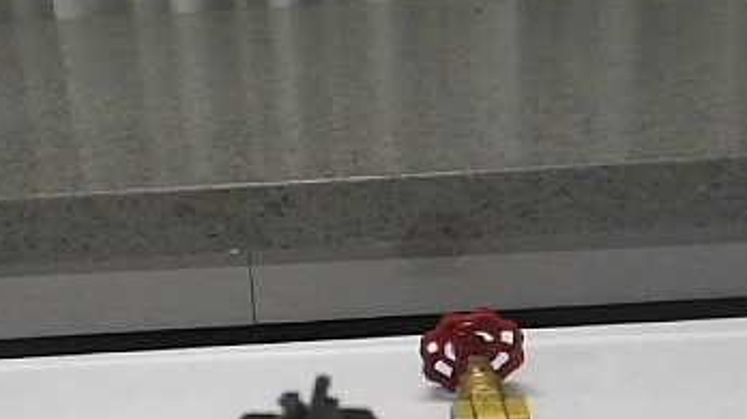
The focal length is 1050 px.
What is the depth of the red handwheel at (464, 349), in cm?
52.0
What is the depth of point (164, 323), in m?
0.61
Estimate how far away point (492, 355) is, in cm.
52.6
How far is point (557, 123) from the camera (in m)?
0.64
